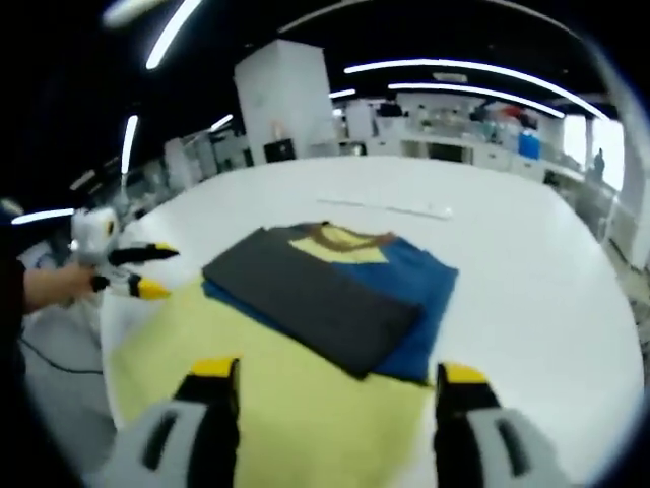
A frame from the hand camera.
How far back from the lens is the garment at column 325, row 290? 235 mm
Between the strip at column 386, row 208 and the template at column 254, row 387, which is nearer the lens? The template
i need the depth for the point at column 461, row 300 194 mm
